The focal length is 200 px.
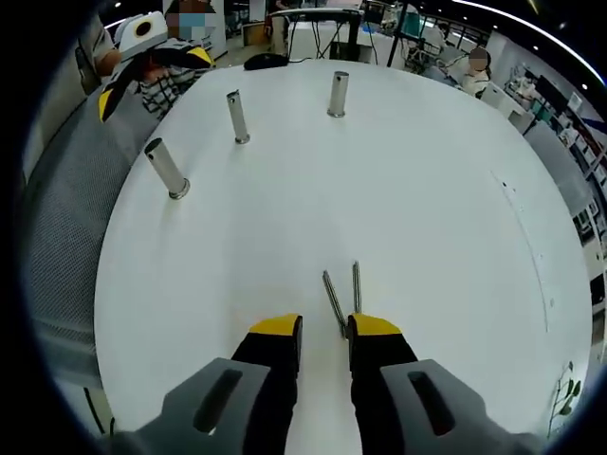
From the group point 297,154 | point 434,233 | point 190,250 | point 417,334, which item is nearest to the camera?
point 417,334

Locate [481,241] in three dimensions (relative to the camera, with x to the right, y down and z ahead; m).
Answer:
(0.181, 0.014, 0.164)

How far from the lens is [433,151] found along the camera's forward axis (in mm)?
227

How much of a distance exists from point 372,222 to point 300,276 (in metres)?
0.075

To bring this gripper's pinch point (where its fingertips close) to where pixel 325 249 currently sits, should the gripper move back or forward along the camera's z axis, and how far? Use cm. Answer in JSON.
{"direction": "forward", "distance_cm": 2.6}

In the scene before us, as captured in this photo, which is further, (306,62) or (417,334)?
(306,62)

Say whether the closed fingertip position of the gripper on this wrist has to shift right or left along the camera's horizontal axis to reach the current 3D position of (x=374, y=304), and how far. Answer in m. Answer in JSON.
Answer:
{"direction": "right", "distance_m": 0.037}

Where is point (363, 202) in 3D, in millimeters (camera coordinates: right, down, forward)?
(42, -23, 174)

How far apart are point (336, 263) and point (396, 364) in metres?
0.091

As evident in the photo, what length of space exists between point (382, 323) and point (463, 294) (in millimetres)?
107

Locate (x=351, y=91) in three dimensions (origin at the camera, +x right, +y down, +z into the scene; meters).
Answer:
(0.062, -0.245, 0.295)

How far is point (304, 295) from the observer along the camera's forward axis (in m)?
0.134

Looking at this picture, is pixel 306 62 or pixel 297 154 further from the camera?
pixel 306 62

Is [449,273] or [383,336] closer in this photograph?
[383,336]

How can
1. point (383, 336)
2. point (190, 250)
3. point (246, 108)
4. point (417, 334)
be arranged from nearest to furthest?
1. point (383, 336)
2. point (417, 334)
3. point (190, 250)
4. point (246, 108)

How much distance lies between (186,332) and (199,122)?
27.7 cm

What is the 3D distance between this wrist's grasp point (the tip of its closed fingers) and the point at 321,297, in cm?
1.6

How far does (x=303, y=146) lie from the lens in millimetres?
206

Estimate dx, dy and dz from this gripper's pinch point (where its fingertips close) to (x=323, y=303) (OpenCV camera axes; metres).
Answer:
(0.001, -0.009, 0.006)

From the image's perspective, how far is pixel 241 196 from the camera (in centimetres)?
17.0

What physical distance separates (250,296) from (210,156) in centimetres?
16.2

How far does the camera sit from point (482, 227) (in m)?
0.173

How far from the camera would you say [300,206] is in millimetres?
168

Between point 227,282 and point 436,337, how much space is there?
0.168 metres

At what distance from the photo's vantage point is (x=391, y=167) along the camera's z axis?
0.658 feet

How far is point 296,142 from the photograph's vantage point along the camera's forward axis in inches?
8.23

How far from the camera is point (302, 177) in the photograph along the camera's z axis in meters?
0.184
